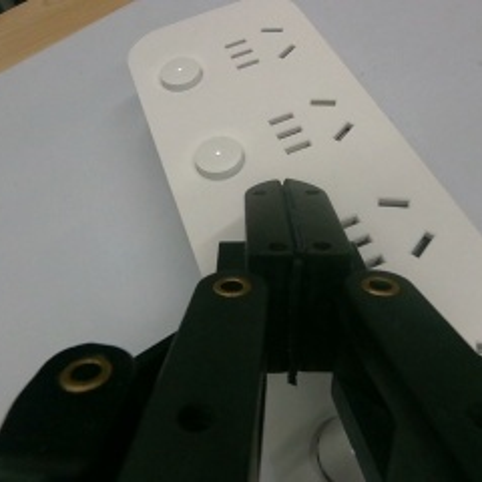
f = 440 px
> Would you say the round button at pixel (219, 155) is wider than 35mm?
No
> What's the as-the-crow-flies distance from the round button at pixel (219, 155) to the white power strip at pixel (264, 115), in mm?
Roughly 22mm
